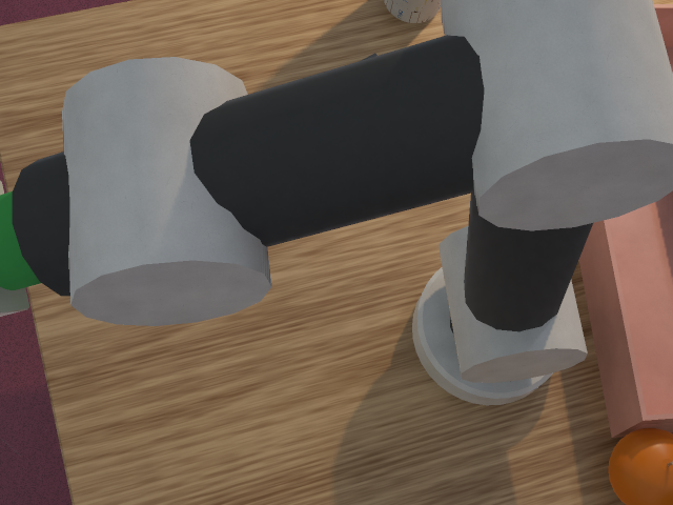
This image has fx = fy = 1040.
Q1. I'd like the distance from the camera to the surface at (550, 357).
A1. I'd say 824 millimetres.

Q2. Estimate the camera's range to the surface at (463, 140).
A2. Somewhere near 489 millimetres.

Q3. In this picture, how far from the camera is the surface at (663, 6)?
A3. Maybe 1006 millimetres.

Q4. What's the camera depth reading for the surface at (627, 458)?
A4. About 865 millimetres from the camera.

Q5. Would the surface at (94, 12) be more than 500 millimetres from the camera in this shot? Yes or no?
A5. Yes

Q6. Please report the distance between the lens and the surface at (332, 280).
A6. Close to 953 millimetres.

